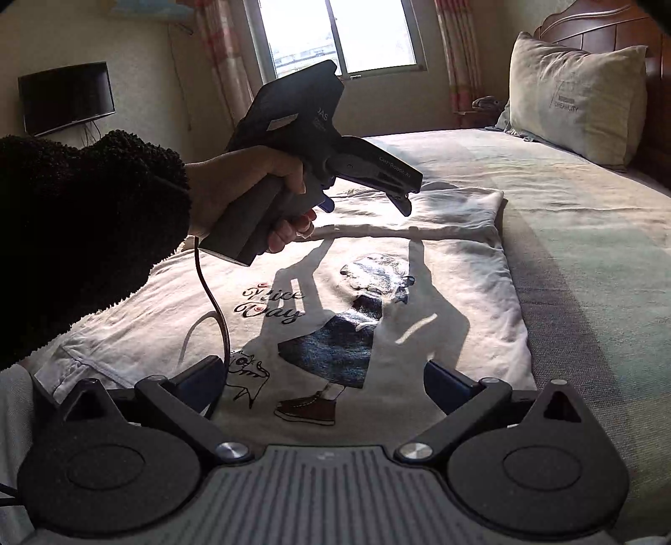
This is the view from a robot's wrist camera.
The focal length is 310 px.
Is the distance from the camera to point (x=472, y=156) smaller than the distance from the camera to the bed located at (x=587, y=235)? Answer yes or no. No
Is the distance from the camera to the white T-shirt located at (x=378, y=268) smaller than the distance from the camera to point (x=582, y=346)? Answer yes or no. No
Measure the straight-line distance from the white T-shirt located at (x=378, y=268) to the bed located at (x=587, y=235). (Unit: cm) Just about 24.9 cm.
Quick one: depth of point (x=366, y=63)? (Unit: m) About 2.150 m.
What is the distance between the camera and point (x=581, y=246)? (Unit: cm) About 23.8 cm.
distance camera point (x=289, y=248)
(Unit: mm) I'd say 370 mm.
